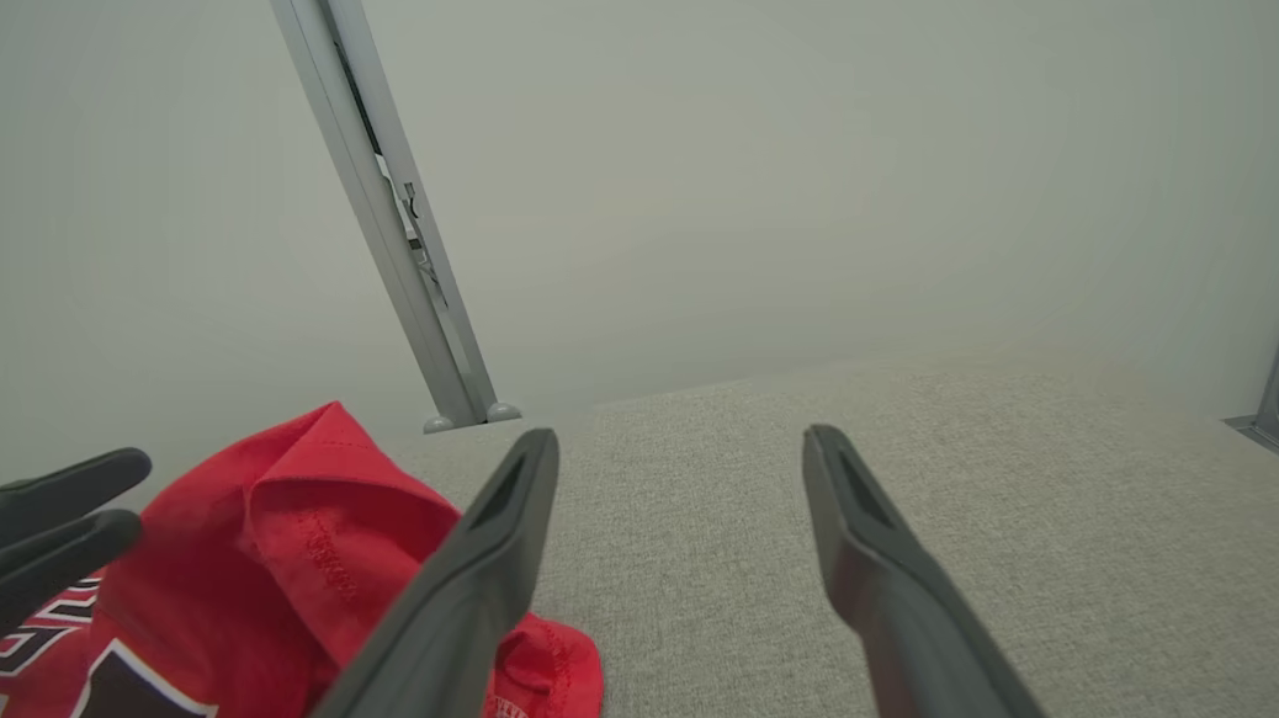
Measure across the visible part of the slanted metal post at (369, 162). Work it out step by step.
Real span ≈ 7.7 cm
Edge pixels: (339, 173), (411, 147)
Span in pixels = √((411 − 339)² + (173 − 147)²) = 77 px
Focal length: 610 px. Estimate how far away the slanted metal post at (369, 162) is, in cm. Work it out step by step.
Depth = focal length × real span ÷ span in pixels = 610 × 7.7 ÷ 77 = 61.0 cm
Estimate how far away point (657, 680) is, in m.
0.21
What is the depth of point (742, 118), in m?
0.59
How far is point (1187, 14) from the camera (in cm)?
54.8
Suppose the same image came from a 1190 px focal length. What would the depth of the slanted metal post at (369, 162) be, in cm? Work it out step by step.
Depth = focal length × real span ÷ span in pixels = 1190 × 7.7 ÷ 77 = 119.0 cm
